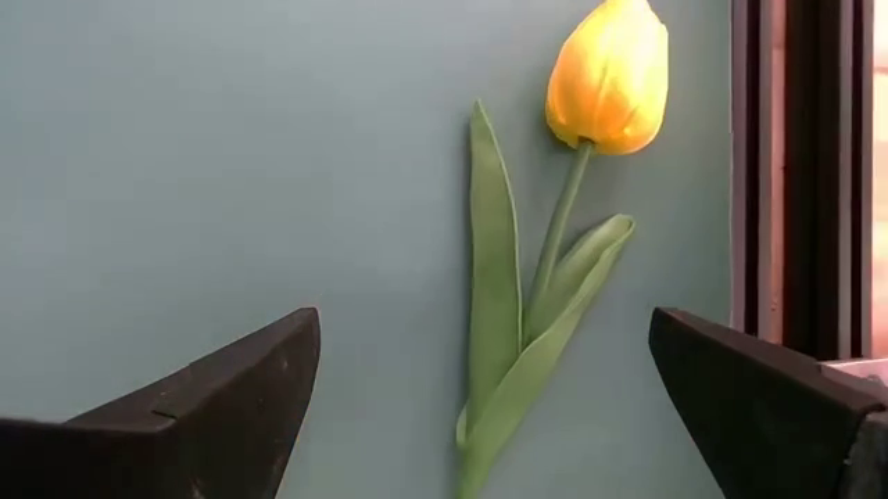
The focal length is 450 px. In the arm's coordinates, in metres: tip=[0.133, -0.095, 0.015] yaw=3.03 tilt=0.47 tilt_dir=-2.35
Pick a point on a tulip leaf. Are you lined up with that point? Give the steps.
Tulip leaf: at (494, 325)
Where the gripper would land: (449, 307)
Offset right in the picture ≈ 0.015 m
Offset up in the picture ≈ -0.005 m
Picture right, in the arm's axes = (cos(yaw), sin(yaw)) = (cos(3.03), sin(3.03)) = (-0.994, 0.111)
Picture up, in the arm's axes = (-sin(yaw), cos(yaw)) = (-0.111, -0.994)
Move = offset right · picture right + offset up · picture up = 0.015 · (-0.994, 0.111) + (-0.005) · (-0.111, -0.994) = (-0.014, 0.007) m
New position = tip + move = (0.133, -0.095) + (-0.014, 0.007) = (0.119, -0.088) m
Length of the move = √((-0.014)² + 0.007²) = 0.016 m
Lined up (within 0.02 m)? 0.016 < 0.02, so yes
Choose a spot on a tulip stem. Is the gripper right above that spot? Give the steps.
Tulip stem: at (587, 147)
Where the gripper would land: (449, 307)
Offset right in the picture ≈ 0.048 m
Offset up in the picture ≈ 0.054 m
Picture right, in the arm's axes = (cos(yaw), sin(yaw)) = (cos(3.03), sin(3.03)) = (-0.994, 0.111)
Picture up, in the arm's axes = (-sin(yaw), cos(yaw)) = (-0.111, -0.994)
Move = offset right · picture right + offset up · picture up = 0.048 · (-0.994, 0.111) + 0.054 · (-0.111, -0.994) = (-0.054, -0.048) m
New position = tip + move = (0.133, -0.095) + (-0.054, -0.048) = (0.079, -0.143) m
Length of the move = √((-0.054)² + (-0.048)²) = 0.072 m
Lined up (within 0.02 m)? 0.072 ≥ 0.02, so no
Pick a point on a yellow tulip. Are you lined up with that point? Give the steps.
Yellow tulip: at (608, 82)
Where the gripper would land: (449, 307)
Offset right in the picture ≈ 0.045 m
Offset up in the picture ≈ 0.070 m
Picture right, in the arm's axes = (cos(yaw), sin(yaw)) = (cos(3.03), sin(3.03)) = (-0.994, 0.111)
Picture up, in the arm's axes = (-sin(yaw), cos(yaw)) = (-0.111, -0.994)
Move = offset right · picture right + offset up · picture up = 0.045 · (-0.994, 0.111) + 0.070 · (-0.111, -0.994) = (-0.052, -0.065) m
New position = tip + move = (0.133, -0.095) + (-0.052, -0.065) = (0.081, -0.160) m
Length of the move = √((-0.052)² + (-0.065)²) = 0.083 m
Lined up (within 0.02 m)? 0.083 ≥ 0.02, so no
